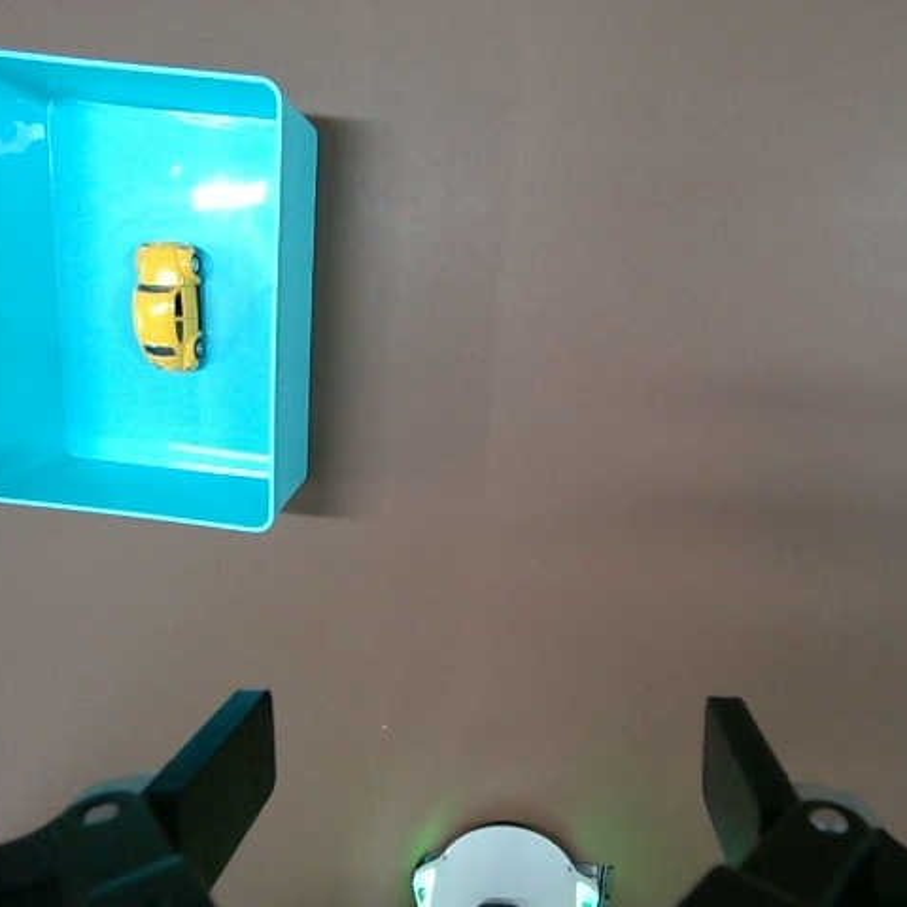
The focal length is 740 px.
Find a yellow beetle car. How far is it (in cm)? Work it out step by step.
Pixel: (167, 301)
Opposite edges: (170, 242), (170, 369)
Apparent span = 369 - 242 = 127 px
True span ≈ 10.2 cm
Depth = focal length · true span / apparent span = 740 · 10.2 / 127 = 59.4 cm
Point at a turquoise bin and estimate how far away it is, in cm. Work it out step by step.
Pixel: (74, 161)
Opposite edges: (111, 513), (123, 65)
Apparent span = √((123 - 111)² + (513 - 65)²) = 448 px
True span ≈ 32.4 cm
Depth = focal length · true span / apparent span = 740 · 32.4 / 448 = 53.5 cm
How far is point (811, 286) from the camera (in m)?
0.593
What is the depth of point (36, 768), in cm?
73.7
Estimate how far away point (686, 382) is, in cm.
61.6
